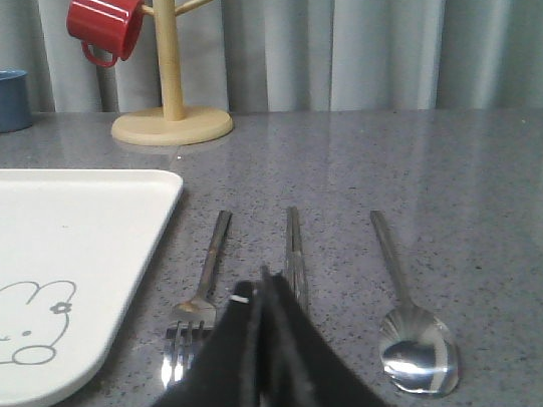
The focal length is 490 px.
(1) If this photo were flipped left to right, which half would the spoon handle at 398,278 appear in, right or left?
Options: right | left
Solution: left
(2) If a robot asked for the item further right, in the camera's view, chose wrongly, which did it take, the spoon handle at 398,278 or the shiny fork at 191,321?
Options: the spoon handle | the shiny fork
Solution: the shiny fork
